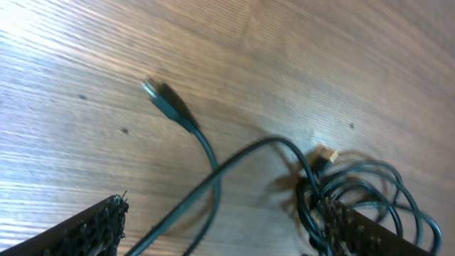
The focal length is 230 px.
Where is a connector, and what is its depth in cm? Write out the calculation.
Position in the image: (165, 98)
Edge pixels: (146, 79), (195, 129)
Size in pixels = sqrt((195 - 146)**2 + (129 - 79)**2) = 70 px
Actual size ~ 5.3 cm
Depth = focal length * actual size / size in pixels = 230 * 5.3 / 70 = 17.4 cm
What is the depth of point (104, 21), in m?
0.150
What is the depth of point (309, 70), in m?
0.213
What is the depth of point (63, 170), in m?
0.164
